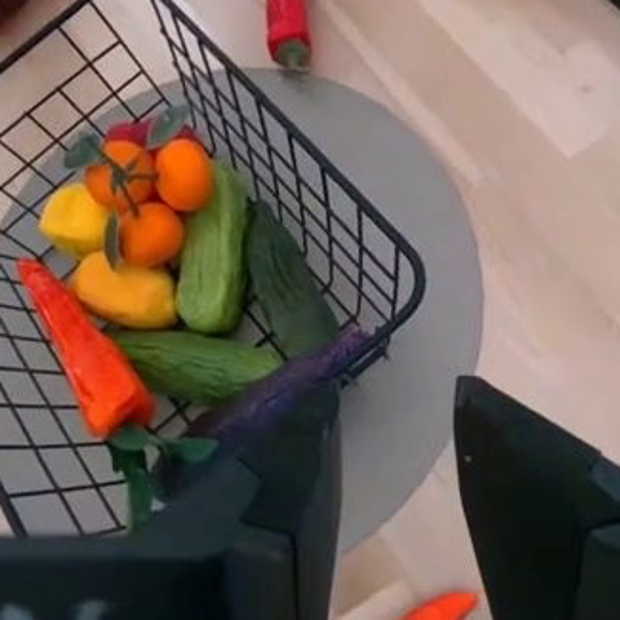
From the camera's perspective, should a hand pushing the carrot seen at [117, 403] sideways away from the gripper start on its right or left side?
A) right
B) left
A) right
Would pushing the carrot toward the gripper mean moving it rightward in the camera's view?
A) yes
B) no
A) yes
Trimming the image upward from its lower edge, which of the red pepper seen at [290, 18] or the carrot is the last to be trimmed off?
A) the red pepper
B) the carrot
A) the red pepper
